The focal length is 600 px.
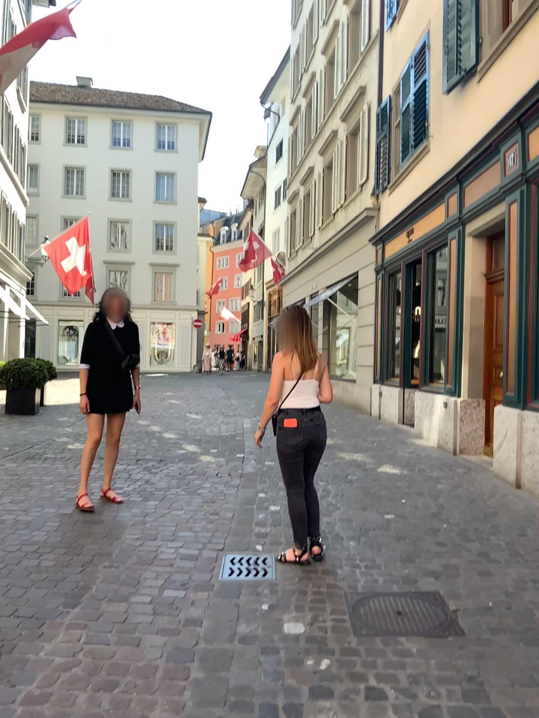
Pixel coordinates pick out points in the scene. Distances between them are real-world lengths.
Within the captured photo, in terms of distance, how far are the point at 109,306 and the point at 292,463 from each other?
214 cm

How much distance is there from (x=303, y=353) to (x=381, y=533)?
58.1 inches

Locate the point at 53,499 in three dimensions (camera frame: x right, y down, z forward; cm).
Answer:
(-170, 111, 469)

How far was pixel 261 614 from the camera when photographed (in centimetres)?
292

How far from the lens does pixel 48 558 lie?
11.5ft

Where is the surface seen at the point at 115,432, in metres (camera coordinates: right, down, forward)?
(-1.25, 0.60, 4.83)

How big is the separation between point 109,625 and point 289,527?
5.36 feet

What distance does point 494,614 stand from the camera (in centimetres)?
295

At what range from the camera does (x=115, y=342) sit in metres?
4.77

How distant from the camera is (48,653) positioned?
2.47 meters

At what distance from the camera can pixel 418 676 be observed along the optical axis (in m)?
2.39

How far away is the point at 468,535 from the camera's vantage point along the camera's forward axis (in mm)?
4082

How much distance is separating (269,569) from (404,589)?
774mm

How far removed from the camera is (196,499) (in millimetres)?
4910

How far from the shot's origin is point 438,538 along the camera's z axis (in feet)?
13.2

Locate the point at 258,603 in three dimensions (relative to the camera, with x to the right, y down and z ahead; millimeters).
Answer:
(-63, 1251, 3045)

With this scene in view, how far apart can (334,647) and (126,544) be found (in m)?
1.71
